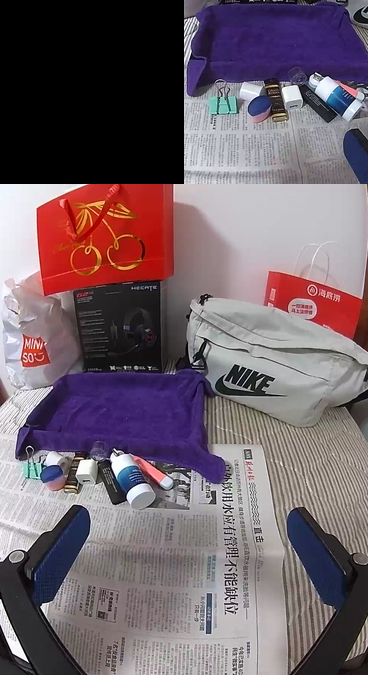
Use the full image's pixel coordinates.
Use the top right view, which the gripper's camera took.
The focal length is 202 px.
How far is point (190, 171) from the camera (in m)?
0.231
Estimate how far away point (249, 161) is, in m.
0.245
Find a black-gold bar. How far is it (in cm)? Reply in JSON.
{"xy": [276, 104], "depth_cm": 30.3}
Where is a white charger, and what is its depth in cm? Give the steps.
Position in the image: (292, 98)
Edge pixels: (289, 85), (295, 109)
Size in pixels = √((295 - 289)² + (109 - 85)²) = 25 px
Real size ≈ 3.7 cm
Depth = focal length · real size / size in pixels = 202 · 3.7 / 25 = 29.9 cm
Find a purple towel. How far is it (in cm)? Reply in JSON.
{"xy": [279, 38], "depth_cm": 42.5}
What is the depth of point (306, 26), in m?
0.457
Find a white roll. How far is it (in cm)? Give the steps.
Position in the image: (250, 90)
Edge pixels: (240, 89), (261, 95)
Size in pixels = √((261 - 240)² + (95 - 89)²) = 22 px
Real size ≈ 3.3 cm
Depth = focal length · real size / size in pixels = 202 · 3.3 / 22 = 30.3 cm
